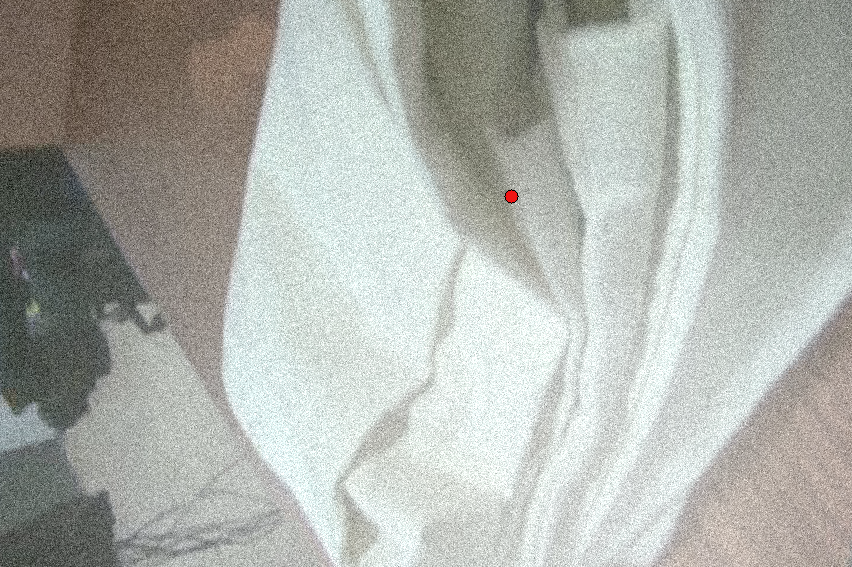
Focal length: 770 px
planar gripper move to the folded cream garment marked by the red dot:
right: 0.5 cm and up: 2.6 cm
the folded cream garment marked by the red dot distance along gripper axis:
5.2 cm
